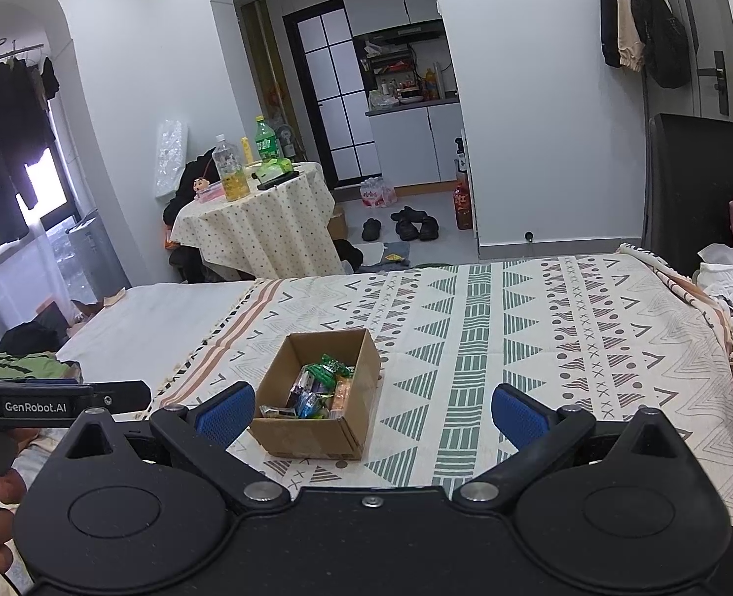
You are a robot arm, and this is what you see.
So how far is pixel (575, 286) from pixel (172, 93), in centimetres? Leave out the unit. 218.9
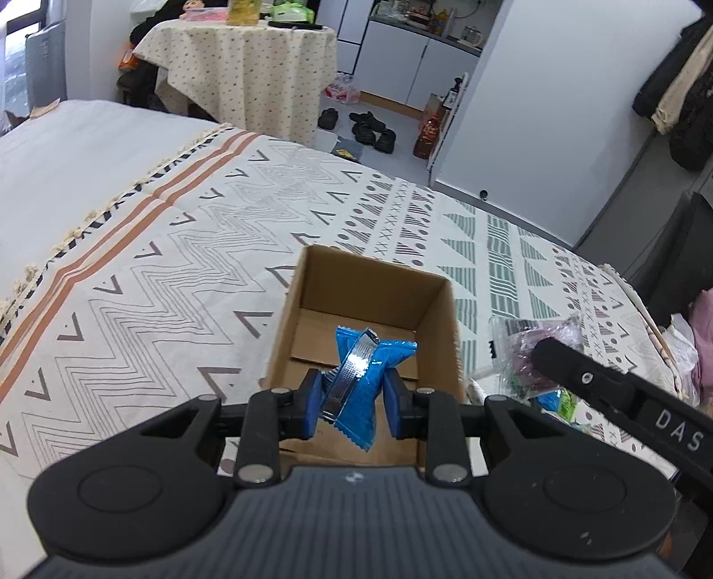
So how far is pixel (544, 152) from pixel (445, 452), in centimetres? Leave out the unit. 171.2
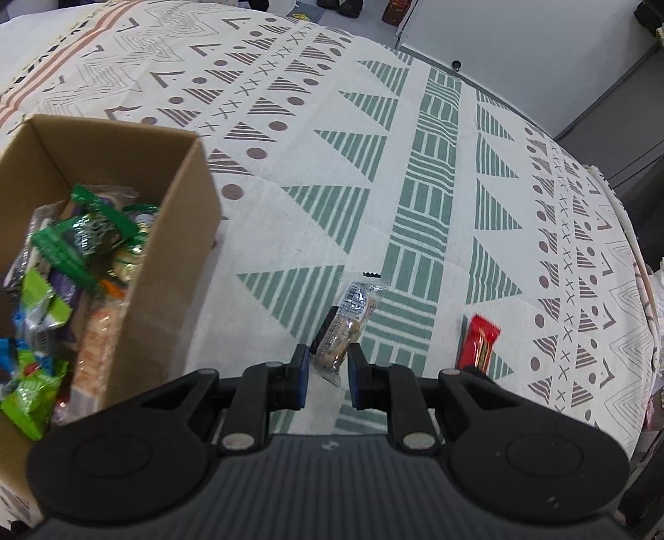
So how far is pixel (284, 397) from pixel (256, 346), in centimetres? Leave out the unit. 11.0
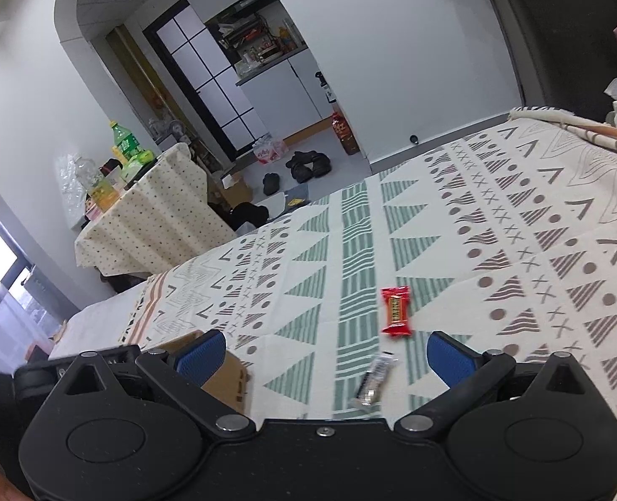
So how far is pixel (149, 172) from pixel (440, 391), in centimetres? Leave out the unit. 98.2
